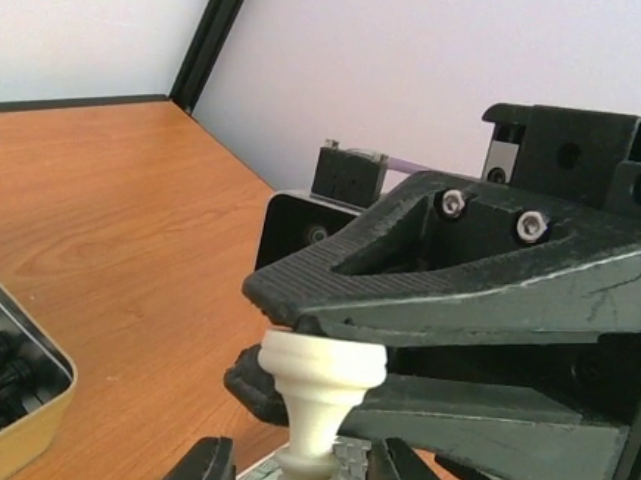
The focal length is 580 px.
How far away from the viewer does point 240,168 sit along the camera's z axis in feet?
2.345

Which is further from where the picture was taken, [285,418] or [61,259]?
[61,259]

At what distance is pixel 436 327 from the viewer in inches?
3.79

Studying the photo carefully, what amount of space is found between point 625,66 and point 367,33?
0.276 metres

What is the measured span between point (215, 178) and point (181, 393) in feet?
1.039

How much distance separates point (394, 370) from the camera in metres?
0.143

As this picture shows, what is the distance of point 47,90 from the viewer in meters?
0.636

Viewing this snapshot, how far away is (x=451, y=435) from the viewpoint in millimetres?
105

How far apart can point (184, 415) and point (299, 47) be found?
50.3cm

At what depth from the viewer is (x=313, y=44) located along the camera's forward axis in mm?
725

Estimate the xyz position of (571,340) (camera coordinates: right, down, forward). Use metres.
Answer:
(0.047, 0.019, 0.109)

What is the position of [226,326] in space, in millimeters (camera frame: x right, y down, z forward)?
(-81, 74, 486)

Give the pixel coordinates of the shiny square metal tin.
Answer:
(49,398)

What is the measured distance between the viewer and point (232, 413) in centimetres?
41.7

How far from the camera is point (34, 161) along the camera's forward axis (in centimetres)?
52.3

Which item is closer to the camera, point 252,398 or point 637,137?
point 252,398

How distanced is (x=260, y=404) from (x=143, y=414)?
0.319 m

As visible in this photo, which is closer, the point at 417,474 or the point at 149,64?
the point at 417,474
